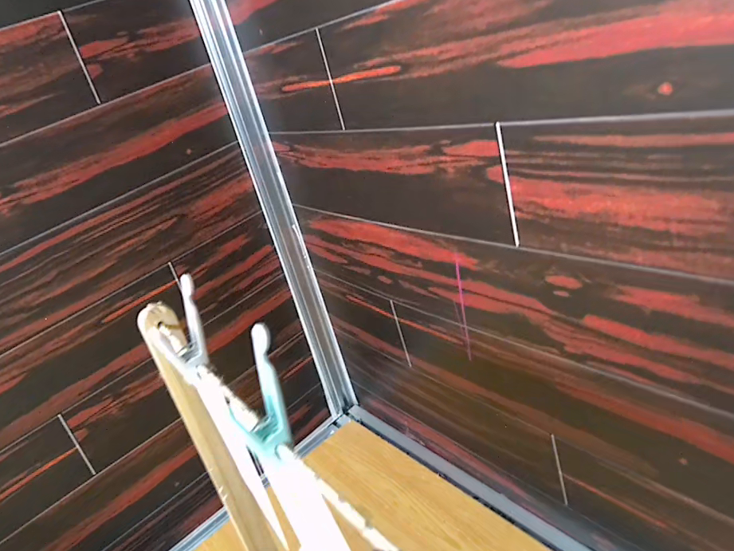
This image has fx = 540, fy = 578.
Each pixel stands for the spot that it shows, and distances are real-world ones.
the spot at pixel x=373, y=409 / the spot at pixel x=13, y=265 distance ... 63.2 centimetres
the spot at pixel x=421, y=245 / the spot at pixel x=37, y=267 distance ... 51.1 centimetres
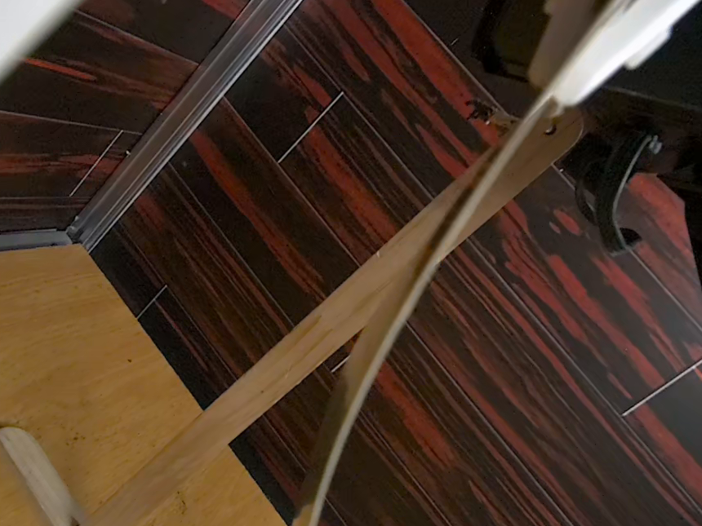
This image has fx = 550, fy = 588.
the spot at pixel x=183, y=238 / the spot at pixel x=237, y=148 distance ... 13.1 centimetres
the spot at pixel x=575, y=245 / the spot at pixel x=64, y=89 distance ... 52.5 centimetres
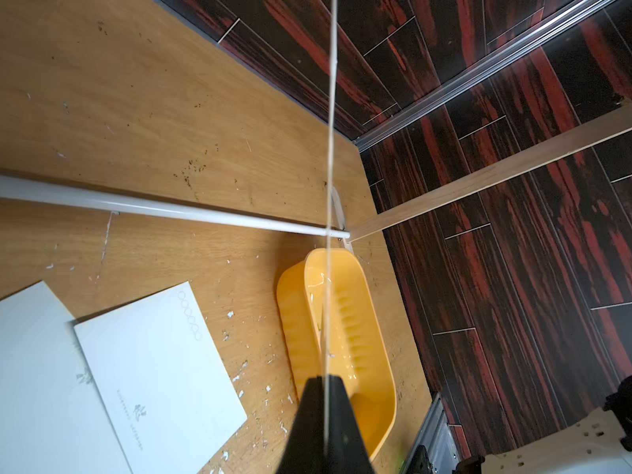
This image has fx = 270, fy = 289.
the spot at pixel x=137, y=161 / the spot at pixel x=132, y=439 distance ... 22.3 centimetres
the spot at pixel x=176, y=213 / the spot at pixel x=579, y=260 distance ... 75.7 centimetres
